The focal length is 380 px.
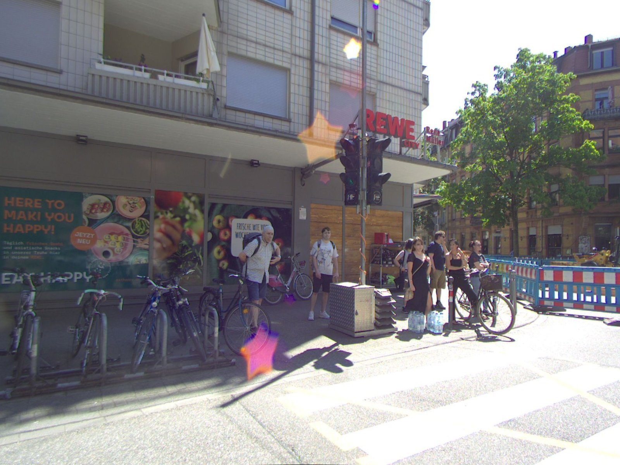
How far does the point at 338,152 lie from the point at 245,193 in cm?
253

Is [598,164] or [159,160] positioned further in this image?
[598,164]

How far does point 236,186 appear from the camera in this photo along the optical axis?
9611 millimetres

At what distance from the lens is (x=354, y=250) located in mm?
11582

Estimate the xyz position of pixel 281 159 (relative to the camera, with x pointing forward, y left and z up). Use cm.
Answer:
(1000, 76, 183)

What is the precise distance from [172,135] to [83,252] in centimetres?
296

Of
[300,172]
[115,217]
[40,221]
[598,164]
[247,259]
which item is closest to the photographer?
[247,259]

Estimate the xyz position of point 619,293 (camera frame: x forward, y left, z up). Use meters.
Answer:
(12.36, -9.97, -1.88)

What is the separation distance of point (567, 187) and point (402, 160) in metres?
23.4

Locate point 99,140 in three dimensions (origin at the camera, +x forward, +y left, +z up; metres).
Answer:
(8.02, 4.44, 1.88)

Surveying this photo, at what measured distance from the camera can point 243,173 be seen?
9708 millimetres

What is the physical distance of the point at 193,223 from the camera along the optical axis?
9.03 metres

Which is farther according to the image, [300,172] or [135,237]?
[300,172]

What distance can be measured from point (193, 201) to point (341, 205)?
14.3 feet

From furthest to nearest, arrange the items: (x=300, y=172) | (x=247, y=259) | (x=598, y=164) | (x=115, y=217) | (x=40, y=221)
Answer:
1. (x=598, y=164)
2. (x=300, y=172)
3. (x=115, y=217)
4. (x=40, y=221)
5. (x=247, y=259)

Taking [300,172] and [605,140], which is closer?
[300,172]

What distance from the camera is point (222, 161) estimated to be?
30.9 ft

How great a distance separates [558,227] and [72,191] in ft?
124

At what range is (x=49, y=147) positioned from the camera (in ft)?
24.8

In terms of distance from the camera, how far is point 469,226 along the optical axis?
4851cm

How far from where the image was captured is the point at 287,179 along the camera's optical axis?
10.4m

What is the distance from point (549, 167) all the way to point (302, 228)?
110 feet

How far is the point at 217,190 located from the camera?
366 inches
